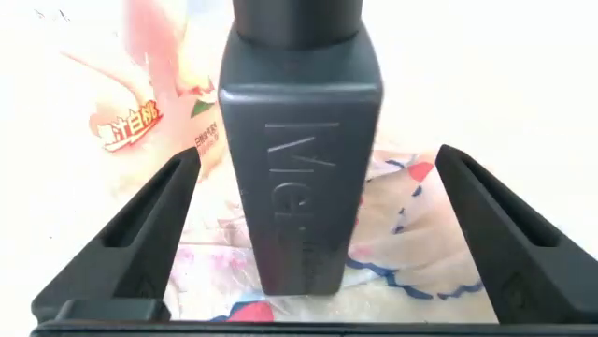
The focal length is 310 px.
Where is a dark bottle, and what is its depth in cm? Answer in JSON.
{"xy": [300, 93], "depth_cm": 5.5}
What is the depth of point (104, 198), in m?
0.165
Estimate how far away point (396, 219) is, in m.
0.152
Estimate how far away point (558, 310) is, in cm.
6.2
